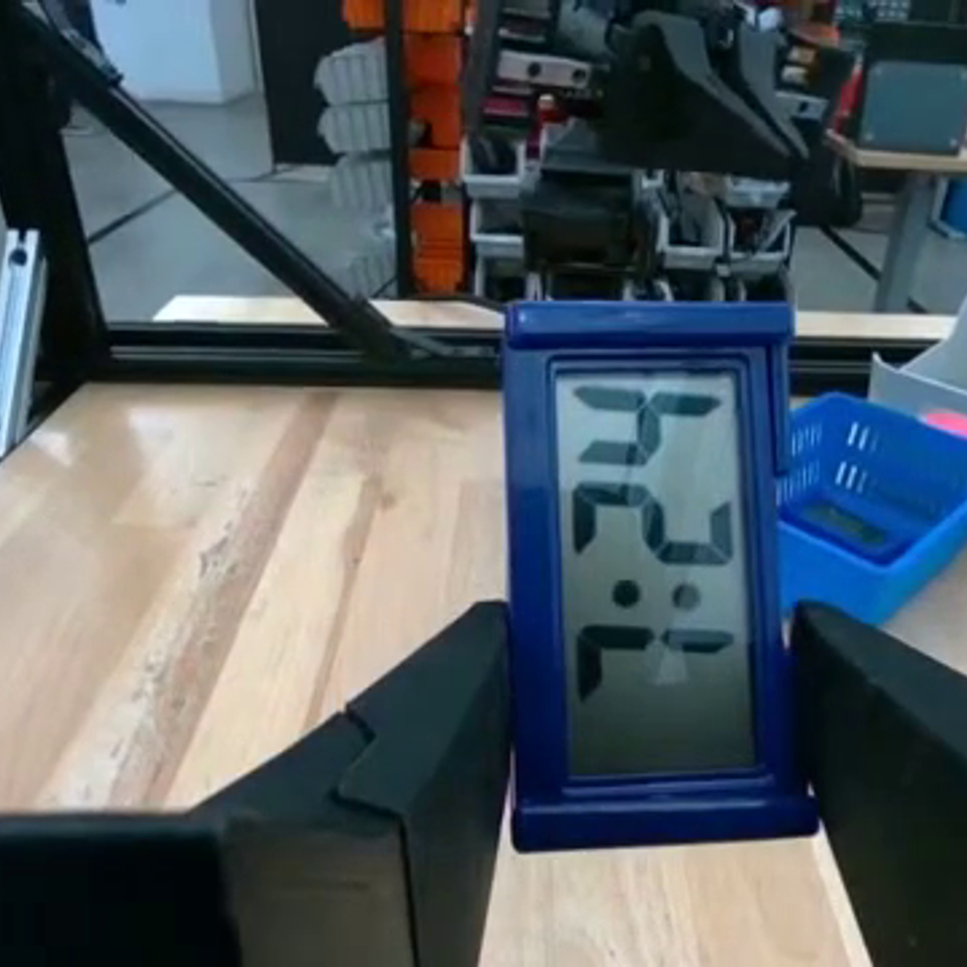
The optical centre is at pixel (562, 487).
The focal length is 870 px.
Assuming the axes x right, y down, z forward, what is the location of the blue digital clock in mm relative to the camera? Answer: (9, -12, 101)
